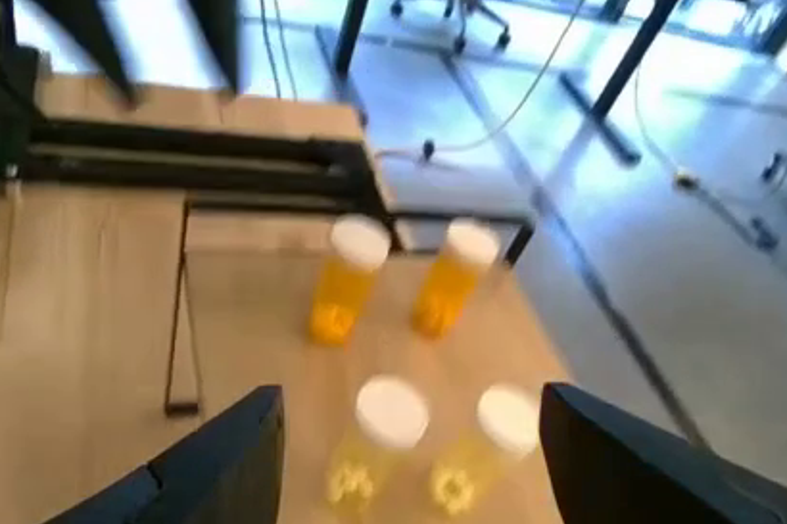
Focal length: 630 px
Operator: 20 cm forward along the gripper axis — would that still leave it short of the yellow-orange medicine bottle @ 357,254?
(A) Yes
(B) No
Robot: B
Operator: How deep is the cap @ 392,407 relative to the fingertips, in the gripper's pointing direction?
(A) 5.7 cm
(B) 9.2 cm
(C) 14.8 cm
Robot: B
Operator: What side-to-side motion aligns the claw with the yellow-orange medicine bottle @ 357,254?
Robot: left 1.4 cm
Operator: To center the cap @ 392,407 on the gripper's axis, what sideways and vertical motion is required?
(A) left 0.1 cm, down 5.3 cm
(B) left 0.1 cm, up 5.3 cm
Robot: A
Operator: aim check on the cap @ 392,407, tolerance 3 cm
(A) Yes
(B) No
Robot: B
